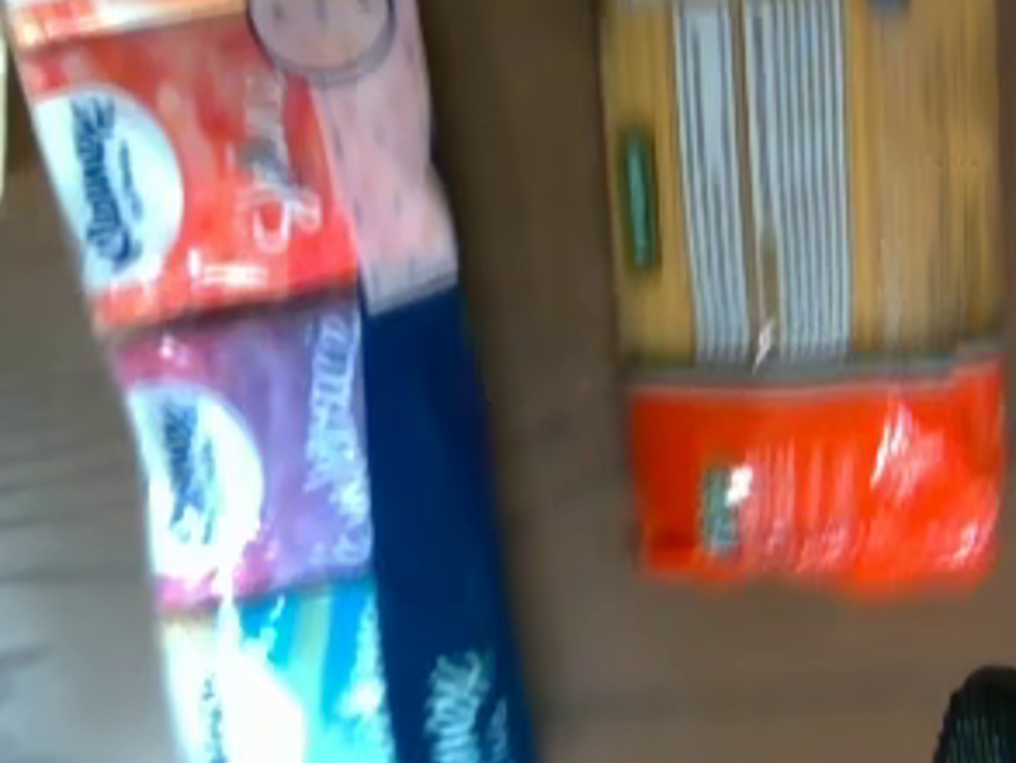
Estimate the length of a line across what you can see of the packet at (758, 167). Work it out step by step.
Real span ≈ 7.9 cm
Opposite edges: (610, 170), (992, 164)
Apparent span = √((992 − 610)² + (170 − 164)²) = 382 px
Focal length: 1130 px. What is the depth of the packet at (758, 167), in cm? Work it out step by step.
Distance from the camera = focal length × real span ÷ apparent span = 1130 × 7.9 ÷ 382 = 23.4 cm
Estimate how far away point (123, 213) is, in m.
0.20
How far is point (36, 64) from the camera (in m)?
0.20
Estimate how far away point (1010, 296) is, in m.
0.28
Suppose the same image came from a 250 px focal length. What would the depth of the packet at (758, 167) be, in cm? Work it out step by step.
Distance from the camera = focal length × real span ÷ apparent span = 250 × 7.9 ÷ 382 = 5.2 cm
